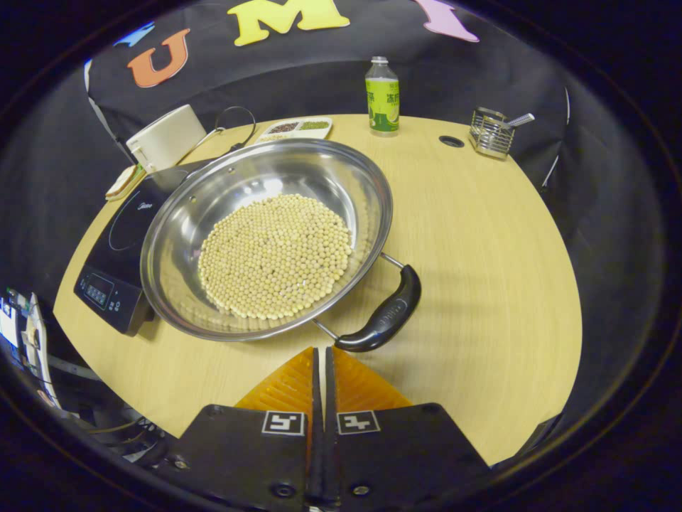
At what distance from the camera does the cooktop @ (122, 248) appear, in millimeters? 249 millimeters
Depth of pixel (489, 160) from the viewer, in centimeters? 34.8 centimeters
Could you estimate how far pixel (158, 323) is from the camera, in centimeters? 21.9 centimeters
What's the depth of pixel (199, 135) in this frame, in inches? 21.1 inches
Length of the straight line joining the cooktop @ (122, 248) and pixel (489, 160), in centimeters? 69.4 centimeters
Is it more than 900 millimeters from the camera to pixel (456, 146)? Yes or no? no
